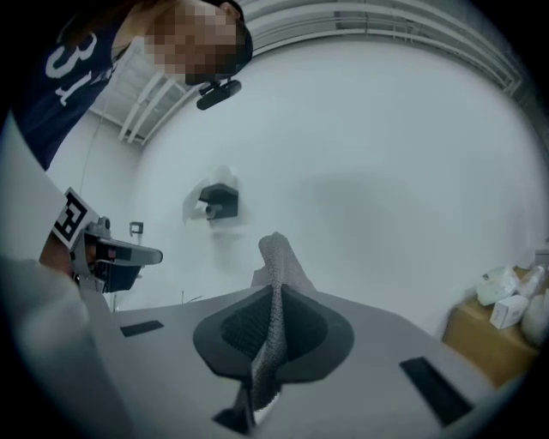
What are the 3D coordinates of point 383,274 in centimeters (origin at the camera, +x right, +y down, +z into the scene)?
(29.1, 14.9, 28.1)

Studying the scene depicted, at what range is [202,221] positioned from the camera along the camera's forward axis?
0.573 meters

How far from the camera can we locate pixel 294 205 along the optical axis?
0.410 meters

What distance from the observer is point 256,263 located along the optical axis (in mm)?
437

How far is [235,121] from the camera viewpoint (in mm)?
604

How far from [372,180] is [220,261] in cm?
61.8

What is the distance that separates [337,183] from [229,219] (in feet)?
1.373

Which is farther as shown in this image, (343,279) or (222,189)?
(222,189)

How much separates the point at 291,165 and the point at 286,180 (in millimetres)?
56

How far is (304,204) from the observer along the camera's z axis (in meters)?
0.397

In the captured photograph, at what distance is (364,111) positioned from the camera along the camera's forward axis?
0.350 meters

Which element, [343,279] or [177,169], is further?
[177,169]

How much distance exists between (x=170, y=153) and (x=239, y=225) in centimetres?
112.0

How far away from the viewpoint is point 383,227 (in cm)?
29.8

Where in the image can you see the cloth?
(275, 256)

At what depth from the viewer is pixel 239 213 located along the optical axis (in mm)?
493

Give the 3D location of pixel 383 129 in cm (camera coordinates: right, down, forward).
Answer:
(37.1, -31.6, 31.7)

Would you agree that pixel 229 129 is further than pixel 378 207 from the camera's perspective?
Yes
